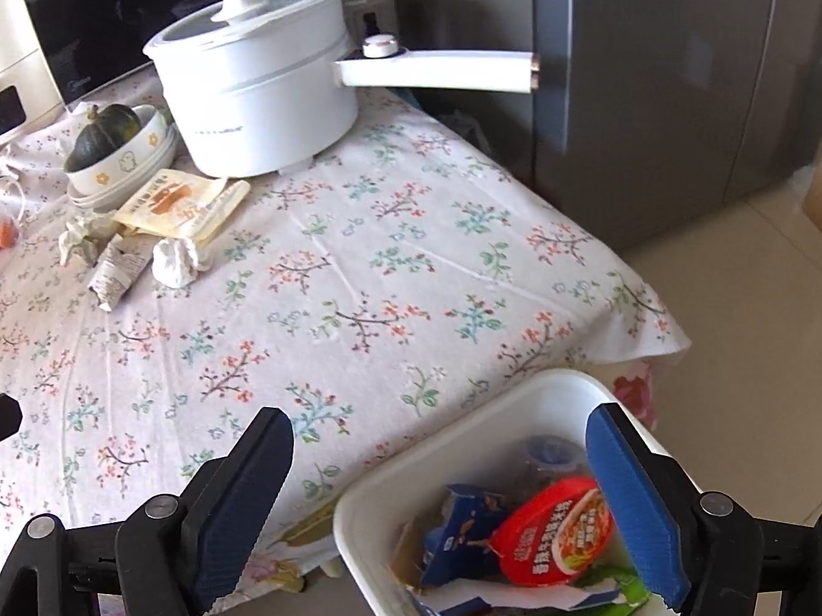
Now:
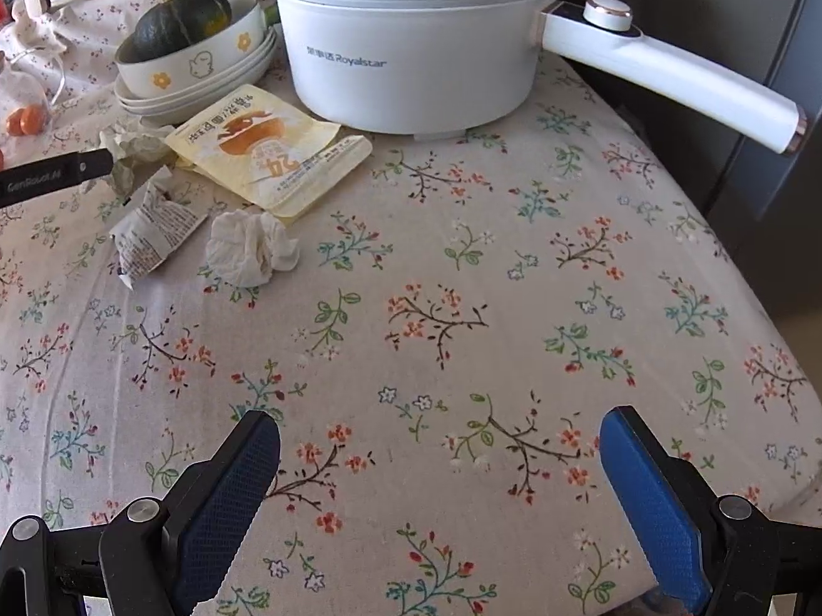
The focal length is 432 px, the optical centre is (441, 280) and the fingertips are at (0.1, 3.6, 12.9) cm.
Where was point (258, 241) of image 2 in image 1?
[184, 254]
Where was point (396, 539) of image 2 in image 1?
[285, 393]
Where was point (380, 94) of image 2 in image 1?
[246, 149]
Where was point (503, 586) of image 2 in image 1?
[357, 405]
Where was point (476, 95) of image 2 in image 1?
[310, 132]
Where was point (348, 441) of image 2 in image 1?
[252, 348]
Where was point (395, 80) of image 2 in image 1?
[252, 137]
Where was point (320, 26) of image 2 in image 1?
[197, 115]
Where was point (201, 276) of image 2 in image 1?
[153, 291]
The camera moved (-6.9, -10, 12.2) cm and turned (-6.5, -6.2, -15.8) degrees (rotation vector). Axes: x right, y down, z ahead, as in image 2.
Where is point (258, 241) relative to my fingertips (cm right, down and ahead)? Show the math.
In image 1: (184, 254)
Lens distortion: too large to triangulate
Depth ≈ 24.2 cm
Right of the camera ≈ -11.0 cm
Down from the camera ≈ -2.3 cm
From the fingertips = (right, down, depth) - fingertips = (-11.0, -2.3, 24.2) - (0.1, 3.6, 12.9) = (-11.1, -5.9, 11.3) cm
Between the fingers? no
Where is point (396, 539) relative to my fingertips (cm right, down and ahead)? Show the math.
In image 1: (285, 393)
Lens distortion: too large to triangulate
Depth ≈ 17.0 cm
Right of the camera ≈ -2.1 cm
Down from the camera ≈ 11.8 cm
From the fingertips = (right, down, depth) - fingertips = (-2.1, 11.8, 17.0) - (0.1, 3.6, 12.9) = (-2.2, 8.2, 4.1) cm
Between the fingers? no
